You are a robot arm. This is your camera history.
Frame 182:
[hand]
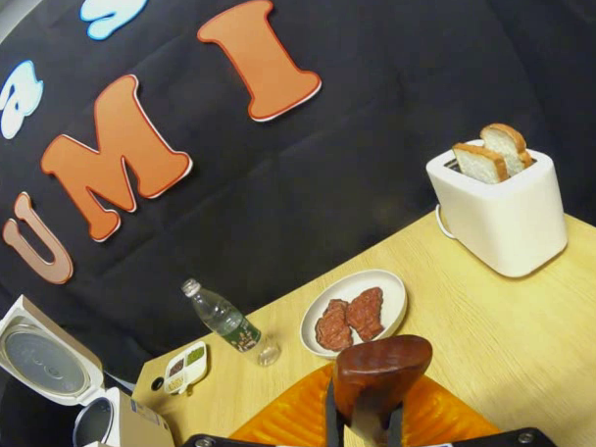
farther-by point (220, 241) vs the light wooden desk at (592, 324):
473 mm
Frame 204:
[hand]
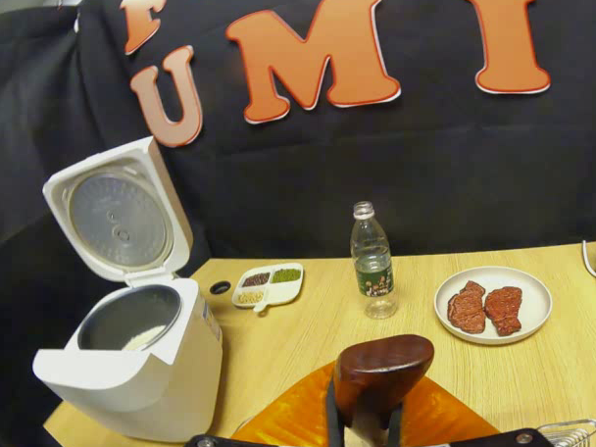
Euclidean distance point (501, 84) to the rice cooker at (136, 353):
714 mm
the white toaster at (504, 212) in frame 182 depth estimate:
291 mm
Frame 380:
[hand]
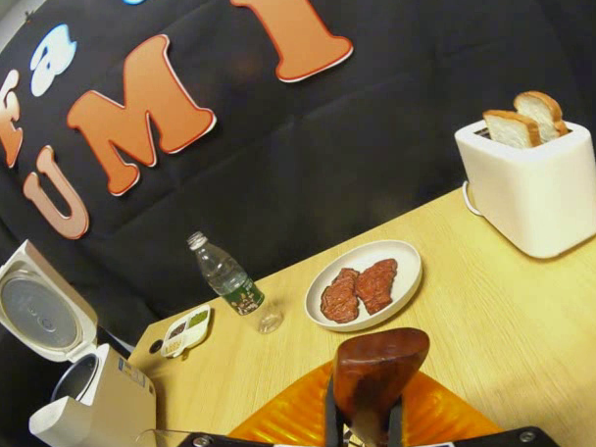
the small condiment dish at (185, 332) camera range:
652 mm
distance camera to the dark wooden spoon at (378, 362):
85 mm
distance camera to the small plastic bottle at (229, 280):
484 mm
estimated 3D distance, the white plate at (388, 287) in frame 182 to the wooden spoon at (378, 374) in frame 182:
448 mm
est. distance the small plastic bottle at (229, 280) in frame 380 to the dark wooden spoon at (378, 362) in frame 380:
424 mm
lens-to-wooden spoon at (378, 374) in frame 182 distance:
82 mm
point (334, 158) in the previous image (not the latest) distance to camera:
639 mm
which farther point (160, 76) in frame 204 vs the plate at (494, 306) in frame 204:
point (160, 76) in frame 204
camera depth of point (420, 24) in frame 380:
444 mm
